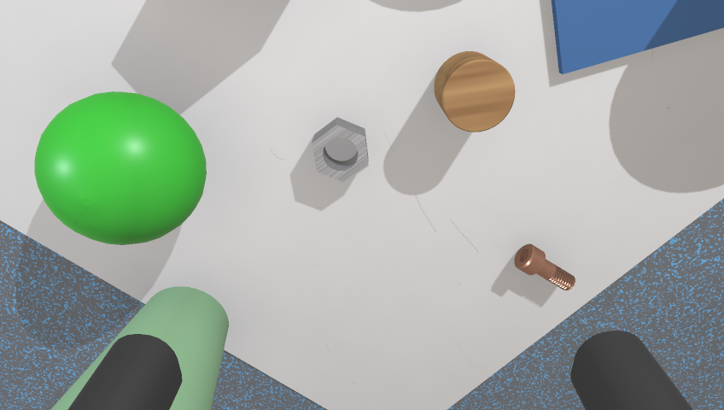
Is the nut right of the gripper or left of it?
left
In this wrist-cam shot, should you move up or down to point straight at the cylinder?
up
How far to go forward till I'm level with the surface at (188,237)?
~5.9 in
From the camera, how far is the cup?
~9.3 in
Robot, how far forward along the tool axis is the surface at (387,216) from your fingertips?
~6.0 in
Going 4 in along the direction the fingers point: short of the ball still? Write 1 for yes and 0 for no.
0
Is the cup left or right of the gripper, and by how much?
left: 3.7 in
